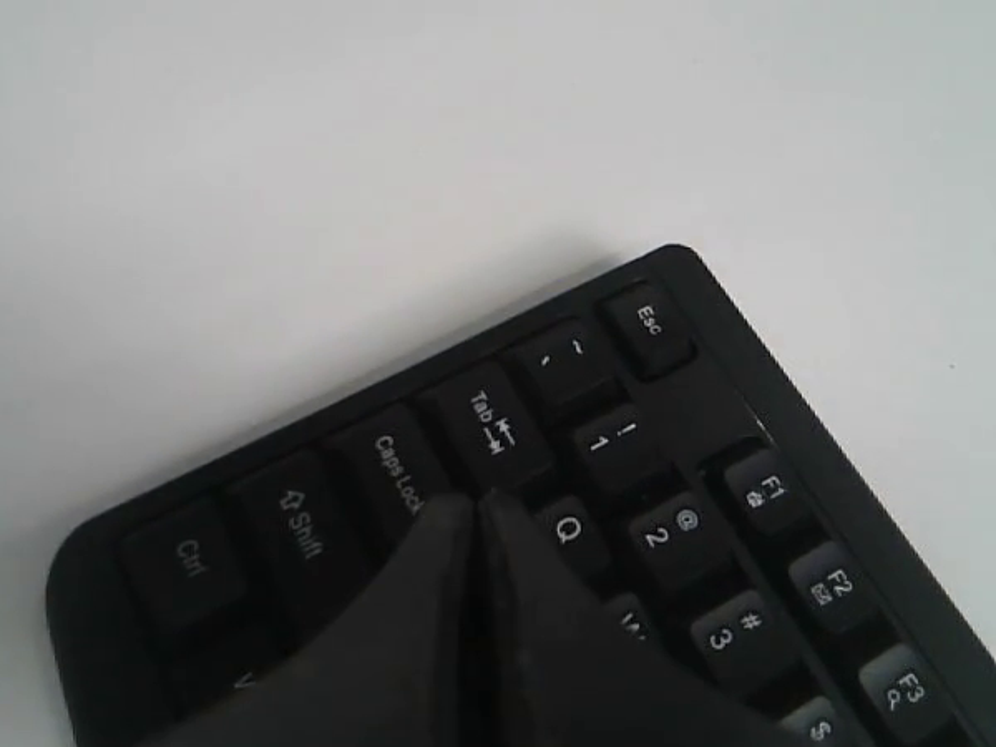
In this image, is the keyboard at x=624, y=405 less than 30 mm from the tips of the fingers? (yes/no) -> no
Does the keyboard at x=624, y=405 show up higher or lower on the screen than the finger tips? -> higher
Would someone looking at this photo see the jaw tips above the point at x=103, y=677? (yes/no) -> yes
